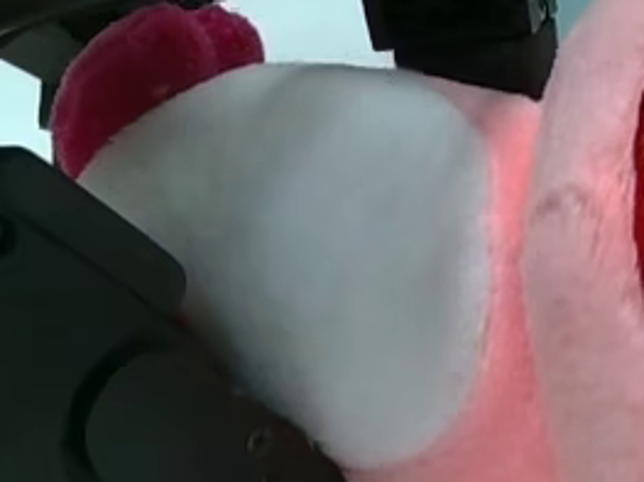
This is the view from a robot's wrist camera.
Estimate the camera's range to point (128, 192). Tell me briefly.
Depth: 12.3 cm.
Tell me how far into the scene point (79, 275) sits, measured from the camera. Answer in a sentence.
The camera is 9.5 cm from point (79, 275).
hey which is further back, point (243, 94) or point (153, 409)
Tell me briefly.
Looks like point (243, 94).
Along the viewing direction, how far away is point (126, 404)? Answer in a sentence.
It's about 9.6 cm away.
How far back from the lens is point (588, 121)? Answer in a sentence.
I'd estimate 8.8 cm.
